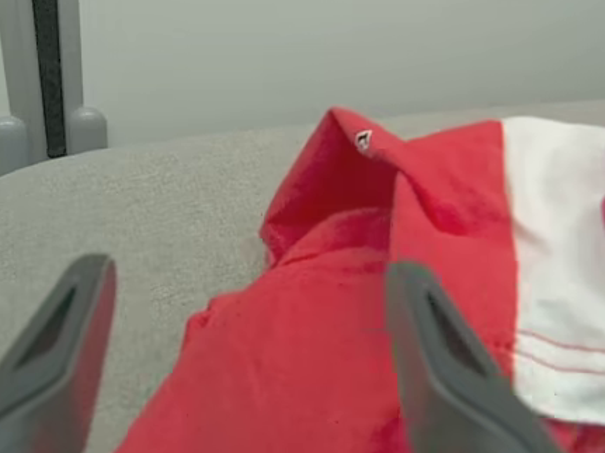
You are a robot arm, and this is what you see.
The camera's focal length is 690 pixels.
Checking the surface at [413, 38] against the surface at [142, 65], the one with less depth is the surface at [142, 65].
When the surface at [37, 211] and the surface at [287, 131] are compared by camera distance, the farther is the surface at [287, 131].
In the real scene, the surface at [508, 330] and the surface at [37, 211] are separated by 29.4 cm, point to point.
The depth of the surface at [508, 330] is 15.7 cm.
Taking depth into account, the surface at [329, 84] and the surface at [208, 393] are 65.0 cm apart.
